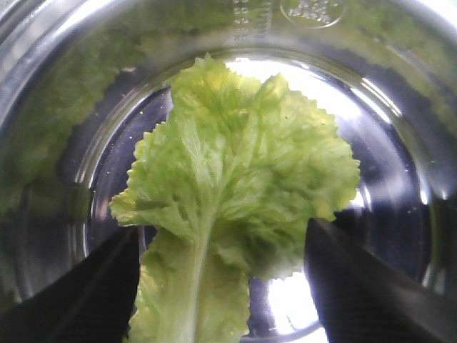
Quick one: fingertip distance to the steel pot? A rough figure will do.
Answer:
about 95 mm
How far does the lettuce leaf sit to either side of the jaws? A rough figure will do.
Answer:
6 mm right
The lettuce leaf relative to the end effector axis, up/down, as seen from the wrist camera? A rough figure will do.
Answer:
21 mm up
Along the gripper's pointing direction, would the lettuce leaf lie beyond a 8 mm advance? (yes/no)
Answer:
yes
